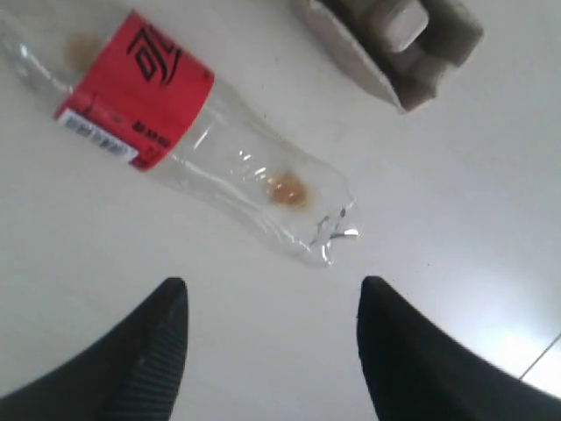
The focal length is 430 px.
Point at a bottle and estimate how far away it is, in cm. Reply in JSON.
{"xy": [229, 160], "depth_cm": 26.6}
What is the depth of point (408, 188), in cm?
31.8
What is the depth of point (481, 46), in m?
0.29
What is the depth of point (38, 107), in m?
0.22
